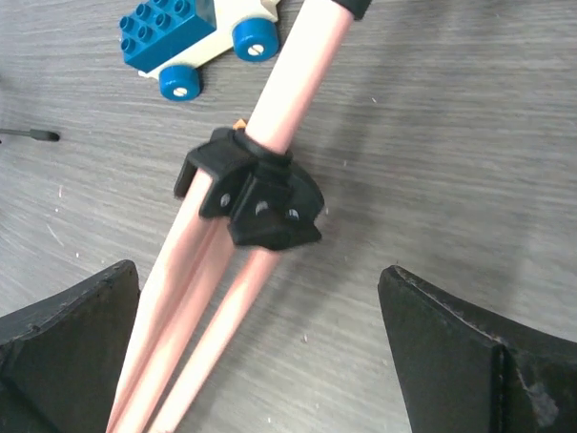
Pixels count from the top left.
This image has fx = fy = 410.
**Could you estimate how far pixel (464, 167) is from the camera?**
~0.193 meters.

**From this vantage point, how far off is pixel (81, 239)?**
~0.340 meters.

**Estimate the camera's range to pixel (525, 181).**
~0.180 meters.

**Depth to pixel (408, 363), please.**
~0.122 meters.

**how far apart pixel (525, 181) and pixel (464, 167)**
~0.025 meters.

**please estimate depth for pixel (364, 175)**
~0.218 meters.

